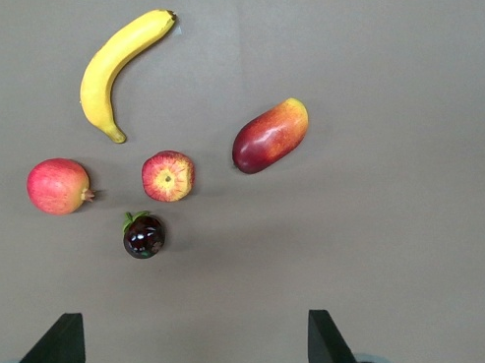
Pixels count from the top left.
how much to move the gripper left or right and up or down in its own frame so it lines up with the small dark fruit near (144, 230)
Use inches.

Left: 3.9in; down: 1.7in.

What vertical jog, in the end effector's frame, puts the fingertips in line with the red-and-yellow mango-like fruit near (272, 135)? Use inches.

Up: 3.4in.

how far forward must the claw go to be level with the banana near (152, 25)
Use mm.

340mm.

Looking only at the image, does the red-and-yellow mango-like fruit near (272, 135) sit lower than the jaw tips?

No.

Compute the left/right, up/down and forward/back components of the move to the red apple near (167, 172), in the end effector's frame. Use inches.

Left: 2.4in; up: 1.5in; forward: 13.2in.

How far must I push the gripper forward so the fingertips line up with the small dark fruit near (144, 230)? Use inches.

14.1in.

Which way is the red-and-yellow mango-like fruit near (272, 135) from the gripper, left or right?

Right.

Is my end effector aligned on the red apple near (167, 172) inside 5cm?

No.

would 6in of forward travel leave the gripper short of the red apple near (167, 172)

Yes.

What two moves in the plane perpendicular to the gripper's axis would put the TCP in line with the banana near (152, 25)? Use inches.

Left: 3.1in; up: 8.9in.

